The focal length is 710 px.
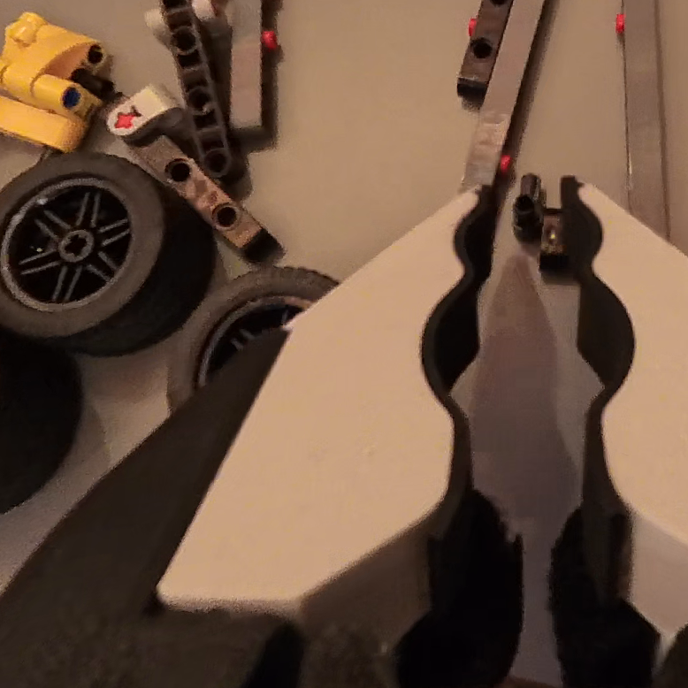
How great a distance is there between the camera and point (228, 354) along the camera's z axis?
15.9 centimetres

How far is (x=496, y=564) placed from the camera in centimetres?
15.3

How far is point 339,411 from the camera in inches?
3.43

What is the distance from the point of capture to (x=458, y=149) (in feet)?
0.567

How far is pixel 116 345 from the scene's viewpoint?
0.179 metres

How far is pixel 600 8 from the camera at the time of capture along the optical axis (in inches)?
6.60

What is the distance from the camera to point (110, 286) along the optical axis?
0.166 metres
